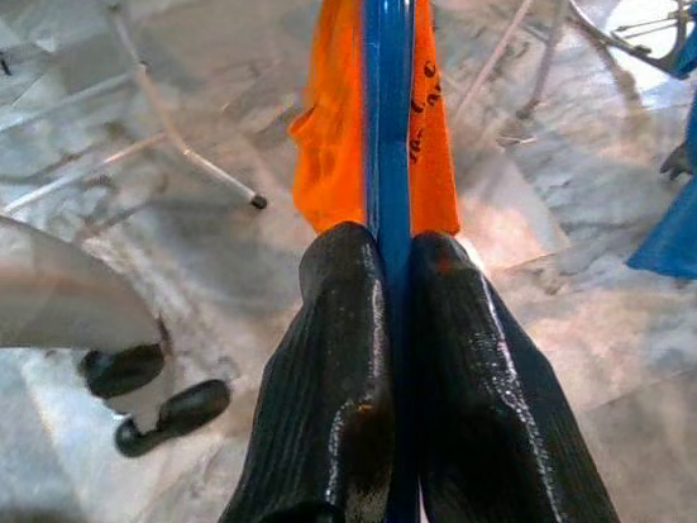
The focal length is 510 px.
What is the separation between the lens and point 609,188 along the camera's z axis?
1.151 meters

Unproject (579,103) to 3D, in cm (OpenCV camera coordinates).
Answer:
(59.7, -40.9, 130.0)

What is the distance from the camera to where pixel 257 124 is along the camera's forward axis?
122.6 cm

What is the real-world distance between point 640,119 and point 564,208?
0.394 m

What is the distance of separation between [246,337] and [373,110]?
87.6 cm

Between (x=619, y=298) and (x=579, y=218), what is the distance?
19.6 centimetres

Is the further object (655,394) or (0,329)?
(655,394)

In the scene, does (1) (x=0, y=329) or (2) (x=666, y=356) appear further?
(2) (x=666, y=356)

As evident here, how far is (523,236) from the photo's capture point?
3.511 ft

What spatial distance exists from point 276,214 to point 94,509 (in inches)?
23.67

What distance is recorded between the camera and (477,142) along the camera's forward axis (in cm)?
121.3

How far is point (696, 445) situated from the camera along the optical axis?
866 millimetres

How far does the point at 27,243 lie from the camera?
382 millimetres

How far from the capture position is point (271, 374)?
0.220 ft

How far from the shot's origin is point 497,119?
1.258m

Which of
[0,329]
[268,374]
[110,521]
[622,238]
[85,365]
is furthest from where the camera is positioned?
[622,238]

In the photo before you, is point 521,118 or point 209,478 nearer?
point 209,478

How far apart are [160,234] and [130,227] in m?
0.067

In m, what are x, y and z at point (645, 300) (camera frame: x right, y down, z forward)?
(0.583, 0.076, 1.000)

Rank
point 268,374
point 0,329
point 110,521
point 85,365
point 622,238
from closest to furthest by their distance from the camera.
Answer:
point 268,374 < point 0,329 < point 85,365 < point 110,521 < point 622,238

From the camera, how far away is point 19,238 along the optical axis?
378mm

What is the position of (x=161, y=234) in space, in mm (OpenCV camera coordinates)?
(-381, -55, 1048)

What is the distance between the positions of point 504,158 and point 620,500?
2.372 feet
